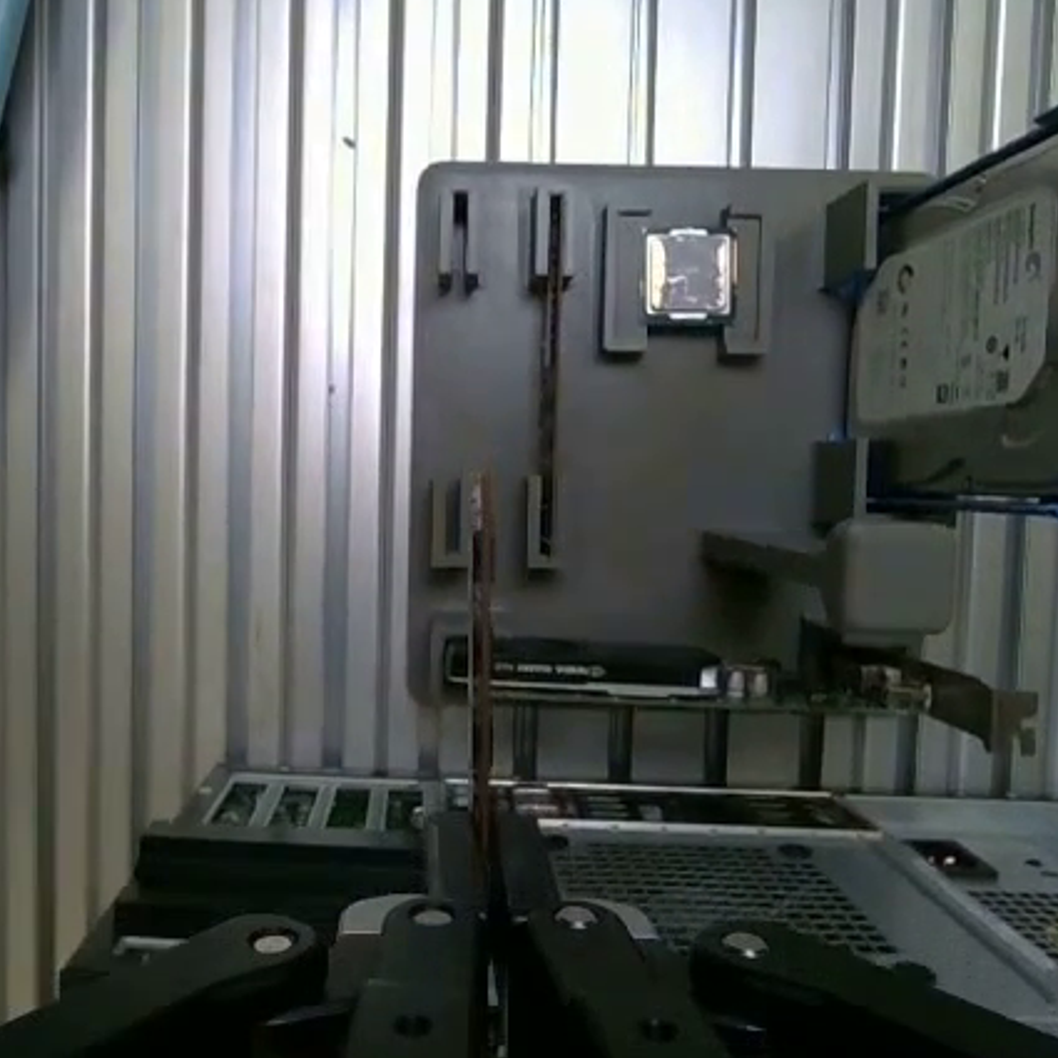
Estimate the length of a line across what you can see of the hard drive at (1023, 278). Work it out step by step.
True span ≈ 9.8 cm
Opposite edges: (1020, 496), (1026, 152)
Apparent span = √((1026 - 1020)² + (496 - 152)²) = 344 px
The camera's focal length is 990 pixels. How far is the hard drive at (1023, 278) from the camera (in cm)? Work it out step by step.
Depth = focal length × true span / apparent span = 990 × 9.8 / 344 = 28.2 cm
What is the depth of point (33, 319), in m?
0.40
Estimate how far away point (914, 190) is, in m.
0.35
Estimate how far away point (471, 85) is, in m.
0.39
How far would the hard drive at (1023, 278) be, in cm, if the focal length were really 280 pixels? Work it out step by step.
Depth = focal length × true span / apparent span = 280 × 9.8 / 344 = 8.0 cm
